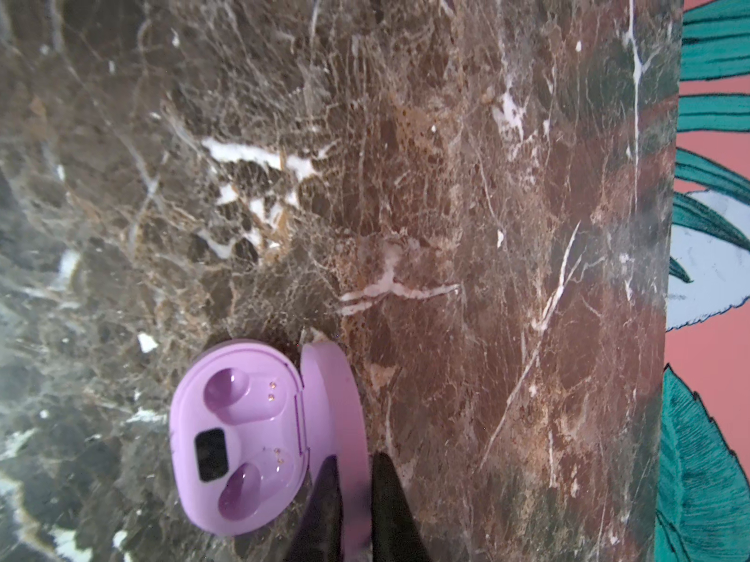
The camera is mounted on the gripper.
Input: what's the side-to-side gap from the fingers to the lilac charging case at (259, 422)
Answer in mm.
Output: 30 millimetres left
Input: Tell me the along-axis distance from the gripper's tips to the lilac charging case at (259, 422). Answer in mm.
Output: 12 millimetres
